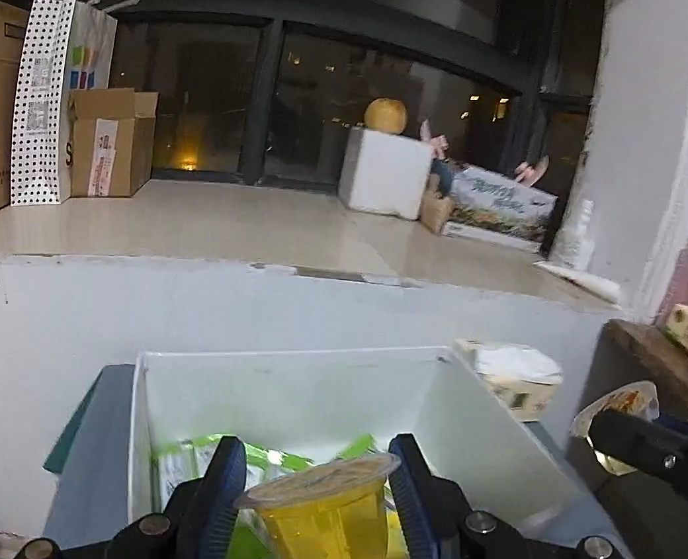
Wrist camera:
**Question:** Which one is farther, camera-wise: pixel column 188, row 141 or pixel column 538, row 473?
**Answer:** pixel column 188, row 141

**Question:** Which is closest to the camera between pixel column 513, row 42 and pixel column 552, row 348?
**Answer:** pixel column 552, row 348

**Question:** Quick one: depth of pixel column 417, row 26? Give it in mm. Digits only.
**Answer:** 882

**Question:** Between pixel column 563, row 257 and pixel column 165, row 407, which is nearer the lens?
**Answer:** pixel column 165, row 407

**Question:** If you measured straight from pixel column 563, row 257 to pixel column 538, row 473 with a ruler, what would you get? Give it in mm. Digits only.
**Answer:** 710

